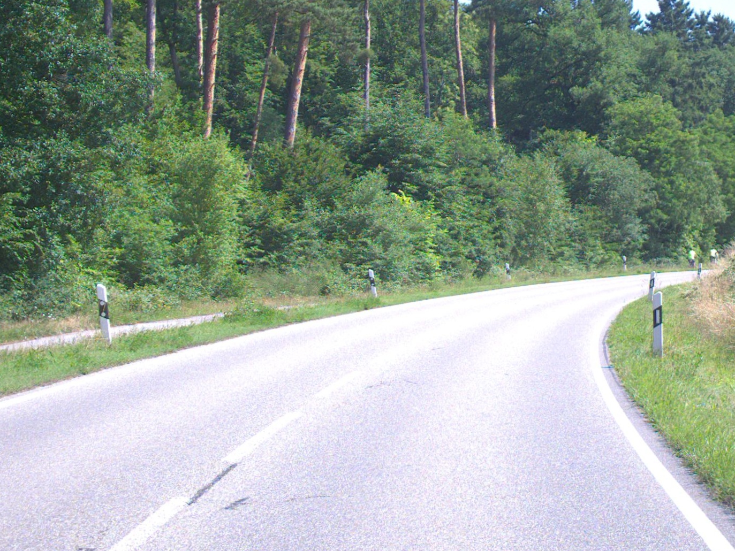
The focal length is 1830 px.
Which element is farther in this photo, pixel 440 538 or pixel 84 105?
pixel 84 105

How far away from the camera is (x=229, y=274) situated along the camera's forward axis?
61.7 meters

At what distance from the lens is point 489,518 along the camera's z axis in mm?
10464

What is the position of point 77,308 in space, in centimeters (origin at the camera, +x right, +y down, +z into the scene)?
(-686, 78, 4355)

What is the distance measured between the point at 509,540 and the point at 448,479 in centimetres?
252

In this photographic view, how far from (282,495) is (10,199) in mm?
29804

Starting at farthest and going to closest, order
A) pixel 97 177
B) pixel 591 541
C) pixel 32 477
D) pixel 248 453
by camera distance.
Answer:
pixel 97 177, pixel 248 453, pixel 32 477, pixel 591 541

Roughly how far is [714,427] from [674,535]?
4.40m

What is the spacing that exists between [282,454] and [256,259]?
189 ft

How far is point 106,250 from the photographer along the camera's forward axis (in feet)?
157

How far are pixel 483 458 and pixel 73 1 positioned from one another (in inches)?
1191

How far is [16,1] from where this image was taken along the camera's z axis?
41377mm

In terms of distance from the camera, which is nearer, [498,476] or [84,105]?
[498,476]

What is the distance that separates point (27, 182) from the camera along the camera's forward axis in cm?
4172

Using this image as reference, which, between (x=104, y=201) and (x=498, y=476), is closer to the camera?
(x=498, y=476)

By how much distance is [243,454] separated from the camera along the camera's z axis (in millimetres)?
13459

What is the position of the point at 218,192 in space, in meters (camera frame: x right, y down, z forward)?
(-5.00, -2.76, 61.52)

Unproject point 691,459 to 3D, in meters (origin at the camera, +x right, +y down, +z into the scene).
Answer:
(2.39, 1.35, 13.52)

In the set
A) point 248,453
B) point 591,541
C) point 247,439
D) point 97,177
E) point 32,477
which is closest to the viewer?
point 591,541

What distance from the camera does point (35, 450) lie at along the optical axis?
13.5m

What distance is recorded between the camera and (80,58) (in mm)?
43579

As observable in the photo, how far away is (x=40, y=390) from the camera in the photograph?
18.7m

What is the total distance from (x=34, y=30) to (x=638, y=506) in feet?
109
